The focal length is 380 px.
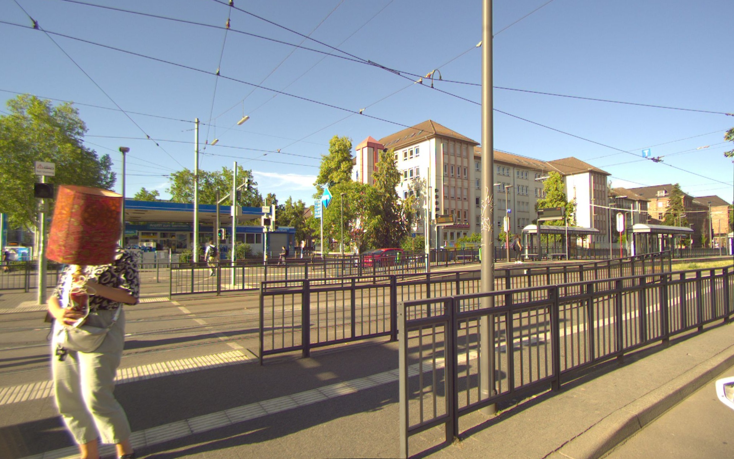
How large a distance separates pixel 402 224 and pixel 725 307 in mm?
48036

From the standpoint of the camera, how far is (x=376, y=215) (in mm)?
46470

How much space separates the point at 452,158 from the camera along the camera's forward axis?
57717mm

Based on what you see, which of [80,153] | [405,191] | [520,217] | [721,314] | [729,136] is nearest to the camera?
[721,314]

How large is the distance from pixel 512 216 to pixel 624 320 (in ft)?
240

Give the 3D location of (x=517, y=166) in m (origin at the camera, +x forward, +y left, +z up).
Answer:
(76.99, -30.14, 12.95)

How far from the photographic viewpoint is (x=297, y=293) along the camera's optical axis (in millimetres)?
10895

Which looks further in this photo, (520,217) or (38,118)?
(520,217)

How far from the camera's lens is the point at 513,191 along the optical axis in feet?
250

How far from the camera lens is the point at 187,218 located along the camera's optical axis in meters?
49.2

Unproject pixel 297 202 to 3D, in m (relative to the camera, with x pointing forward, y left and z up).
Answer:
(78.49, 14.95, 5.96)

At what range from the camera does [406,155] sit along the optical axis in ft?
199

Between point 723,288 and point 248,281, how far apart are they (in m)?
13.3

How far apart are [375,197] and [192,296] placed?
37426mm

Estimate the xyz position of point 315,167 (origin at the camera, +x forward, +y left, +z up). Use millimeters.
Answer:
(64245, 9229, 10556)

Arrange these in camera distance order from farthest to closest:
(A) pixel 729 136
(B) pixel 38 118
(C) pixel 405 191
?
(C) pixel 405 191, (B) pixel 38 118, (A) pixel 729 136

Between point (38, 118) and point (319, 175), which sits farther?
point (319, 175)

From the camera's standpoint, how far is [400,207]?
176ft

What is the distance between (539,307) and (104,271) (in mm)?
8220

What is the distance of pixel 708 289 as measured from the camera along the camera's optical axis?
6448 mm

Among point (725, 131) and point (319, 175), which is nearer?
point (725, 131)

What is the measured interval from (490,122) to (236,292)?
9653 mm

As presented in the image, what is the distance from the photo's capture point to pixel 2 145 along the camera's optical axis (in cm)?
3550
